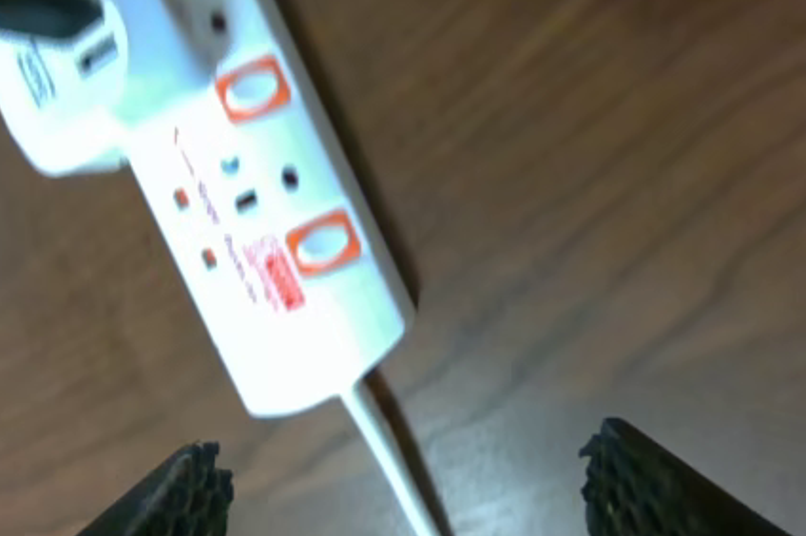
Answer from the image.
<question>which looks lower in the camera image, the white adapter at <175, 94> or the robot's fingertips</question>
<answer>In the camera image, the robot's fingertips appear lower than the white adapter at <175, 94>.</answer>
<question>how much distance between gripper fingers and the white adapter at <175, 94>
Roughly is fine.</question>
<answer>5 inches in a straight line.</answer>
